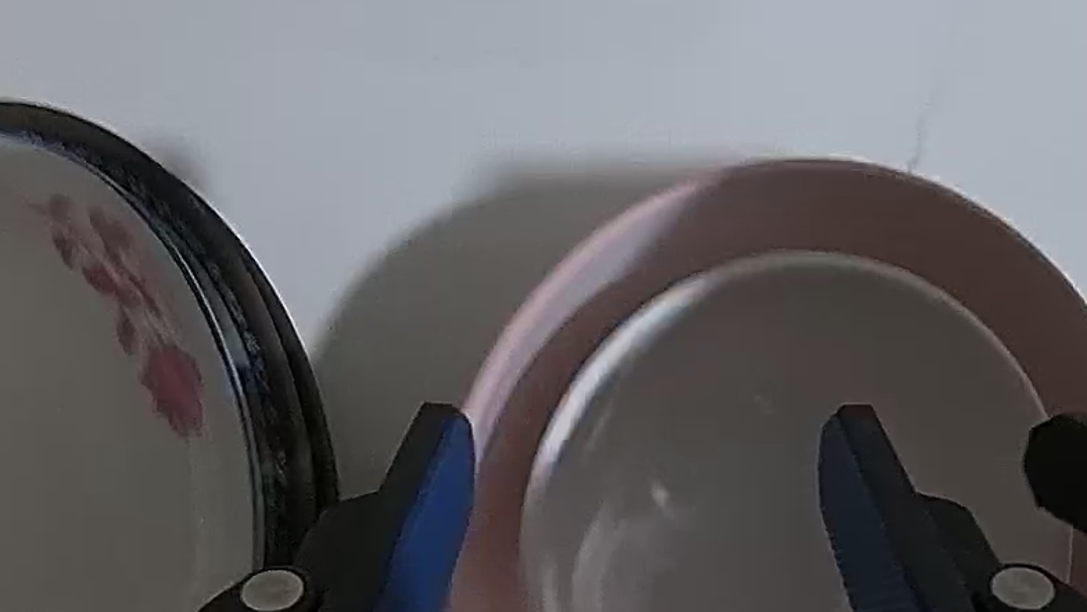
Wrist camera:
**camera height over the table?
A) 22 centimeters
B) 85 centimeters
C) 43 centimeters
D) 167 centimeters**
A

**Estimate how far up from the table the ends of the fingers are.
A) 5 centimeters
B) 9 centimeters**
B

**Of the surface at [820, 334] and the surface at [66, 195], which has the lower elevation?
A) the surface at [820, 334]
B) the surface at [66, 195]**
B

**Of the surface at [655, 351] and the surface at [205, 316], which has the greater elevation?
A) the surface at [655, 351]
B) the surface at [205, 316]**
A

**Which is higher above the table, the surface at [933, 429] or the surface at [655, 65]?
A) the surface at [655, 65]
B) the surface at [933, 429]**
B

